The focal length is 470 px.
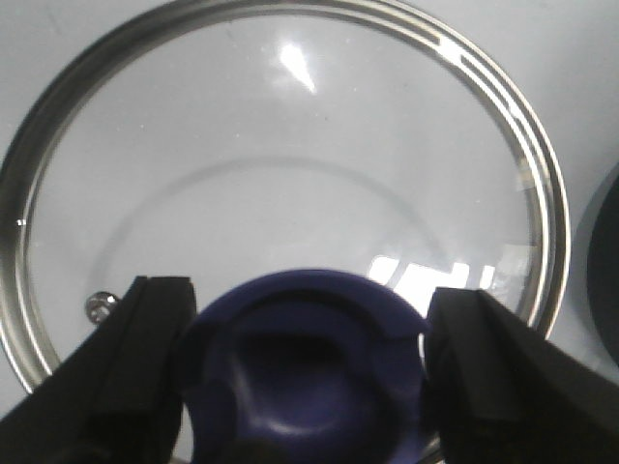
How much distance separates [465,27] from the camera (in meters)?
0.208

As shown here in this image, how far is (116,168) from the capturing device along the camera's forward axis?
0.205 metres

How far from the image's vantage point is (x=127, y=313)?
0.094 metres

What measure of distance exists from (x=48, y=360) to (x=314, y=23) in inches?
6.42

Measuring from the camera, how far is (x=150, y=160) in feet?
0.675

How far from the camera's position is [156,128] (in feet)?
0.668

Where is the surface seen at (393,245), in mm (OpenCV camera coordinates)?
(39, 16, 222)

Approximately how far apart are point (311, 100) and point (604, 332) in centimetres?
17.2

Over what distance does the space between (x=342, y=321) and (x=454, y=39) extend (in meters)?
0.123

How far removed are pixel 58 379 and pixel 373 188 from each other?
0.528 ft

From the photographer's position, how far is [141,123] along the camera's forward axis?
203 millimetres

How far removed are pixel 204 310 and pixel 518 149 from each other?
0.130 m

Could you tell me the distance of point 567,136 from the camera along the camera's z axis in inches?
8.66

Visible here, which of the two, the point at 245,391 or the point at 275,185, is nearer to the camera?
the point at 245,391

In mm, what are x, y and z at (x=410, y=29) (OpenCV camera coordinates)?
(37, -68, 179)

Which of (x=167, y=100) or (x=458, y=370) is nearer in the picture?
(x=458, y=370)

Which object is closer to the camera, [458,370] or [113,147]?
[458,370]

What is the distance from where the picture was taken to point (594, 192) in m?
0.226

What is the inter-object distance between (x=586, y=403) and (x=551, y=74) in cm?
18.3

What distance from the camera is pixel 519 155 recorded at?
17.1 cm

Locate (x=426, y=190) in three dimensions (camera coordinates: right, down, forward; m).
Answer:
(0.053, -0.009, 0.219)
